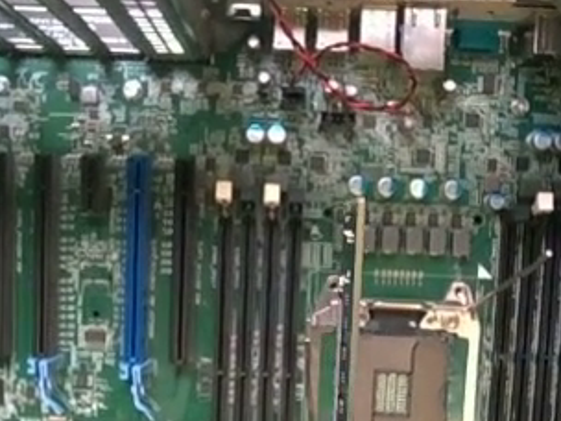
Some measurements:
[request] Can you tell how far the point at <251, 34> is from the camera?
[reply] The camera is 12.7 in from the point at <251, 34>.
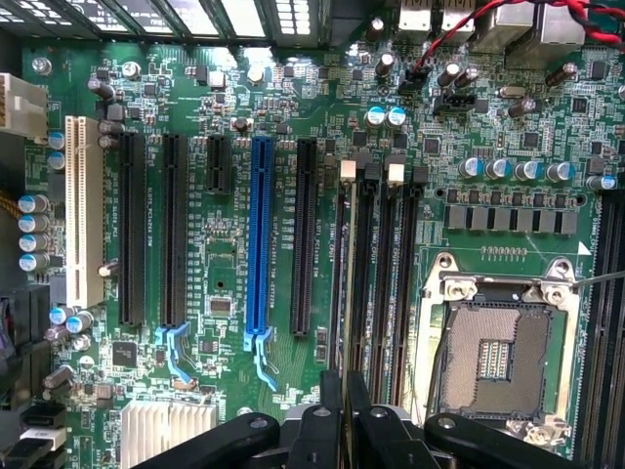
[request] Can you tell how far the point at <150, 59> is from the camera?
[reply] The camera is 7.0 in from the point at <150, 59>.
